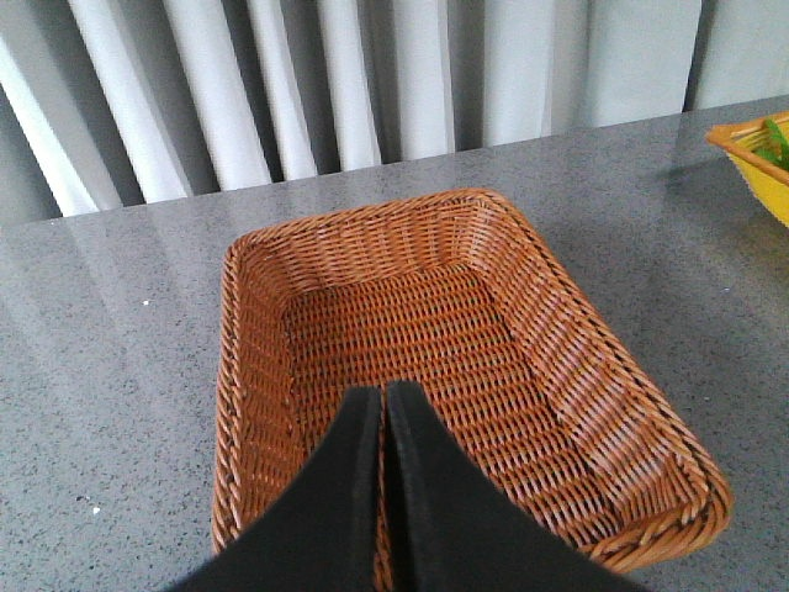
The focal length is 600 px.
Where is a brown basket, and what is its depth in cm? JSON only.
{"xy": [437, 290], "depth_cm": 49.9}
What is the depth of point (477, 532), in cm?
6.6
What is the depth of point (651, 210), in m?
0.596
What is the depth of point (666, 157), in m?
0.679
